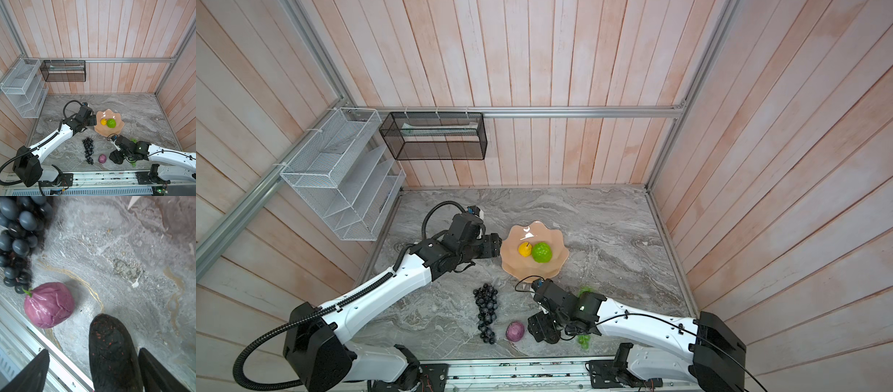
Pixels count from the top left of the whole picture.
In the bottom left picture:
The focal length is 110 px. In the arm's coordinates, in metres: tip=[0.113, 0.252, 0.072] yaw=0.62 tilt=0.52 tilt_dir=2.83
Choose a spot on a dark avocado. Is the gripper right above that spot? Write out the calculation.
Dark avocado: at (111, 348)
Going straight down, the gripper lands at: (96, 346)
Gap right in the picture ≈ 0.014 m
Gap up in the picture ≈ 0.000 m
Picture right, in the arm's axes = (cos(yaw), sin(yaw)) = (cos(0.62), sin(0.62)) = (0.814, 0.581)
Picture up, in the arm's axes = (-sin(yaw), cos(yaw)) = (-0.581, 0.814)
Move = gap right × picture right + gap up × picture up = 0.014 × (0.814, 0.581) + 0.000 × (-0.581, 0.814) = (0.011, 0.008) m
Target = tip + move = (0.113, 0.252) + (0.011, 0.008) = (0.124, 0.260) m
Length of the move = √(0.011² + 0.008²) = 0.014 m
Lined up (within 0.02 m)? 0.014 < 0.02, so yes
